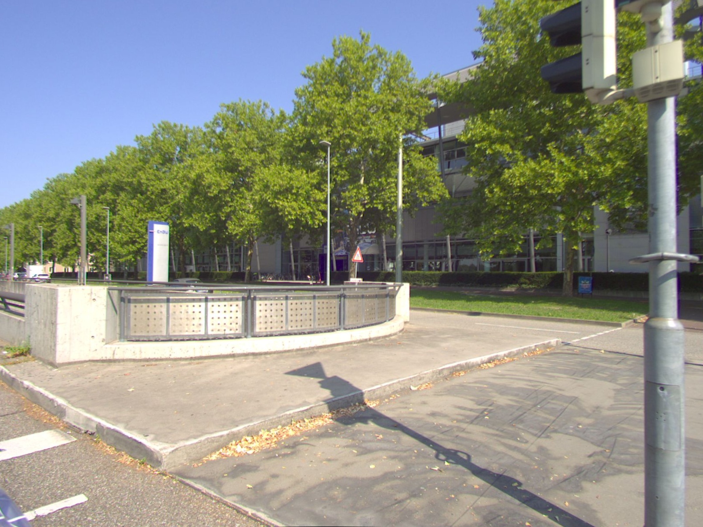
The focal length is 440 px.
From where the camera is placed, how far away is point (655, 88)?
2.18 meters

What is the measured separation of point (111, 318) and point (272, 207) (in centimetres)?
2165

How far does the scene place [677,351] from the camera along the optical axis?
9133 millimetres

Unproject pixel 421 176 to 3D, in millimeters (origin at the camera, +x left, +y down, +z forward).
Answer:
(-4955, -6025, 31615)

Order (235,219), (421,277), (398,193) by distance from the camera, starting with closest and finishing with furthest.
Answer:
1. (398,193)
2. (235,219)
3. (421,277)

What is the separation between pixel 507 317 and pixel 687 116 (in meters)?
15.4

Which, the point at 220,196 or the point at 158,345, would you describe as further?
the point at 220,196

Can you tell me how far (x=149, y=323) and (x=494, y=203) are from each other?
17.2 metres

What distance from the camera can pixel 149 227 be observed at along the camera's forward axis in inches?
1590

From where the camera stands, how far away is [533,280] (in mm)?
30841

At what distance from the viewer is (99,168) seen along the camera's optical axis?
2182 inches

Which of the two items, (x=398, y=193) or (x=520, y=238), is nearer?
(x=520, y=238)

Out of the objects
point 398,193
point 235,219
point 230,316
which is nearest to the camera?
point 230,316

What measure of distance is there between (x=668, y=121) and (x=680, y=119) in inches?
2.0

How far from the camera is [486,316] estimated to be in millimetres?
17170

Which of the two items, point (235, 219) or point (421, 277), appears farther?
point (421, 277)

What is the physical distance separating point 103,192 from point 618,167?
193ft

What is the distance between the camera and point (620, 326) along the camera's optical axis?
14.3m

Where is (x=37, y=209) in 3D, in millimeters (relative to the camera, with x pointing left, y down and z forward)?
(56506, -9430, 75912)

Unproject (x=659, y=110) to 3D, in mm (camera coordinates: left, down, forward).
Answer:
(-1484, -721, 2194)

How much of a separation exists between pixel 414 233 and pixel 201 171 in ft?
88.3

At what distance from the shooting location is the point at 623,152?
17721mm

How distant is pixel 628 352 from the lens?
871 centimetres
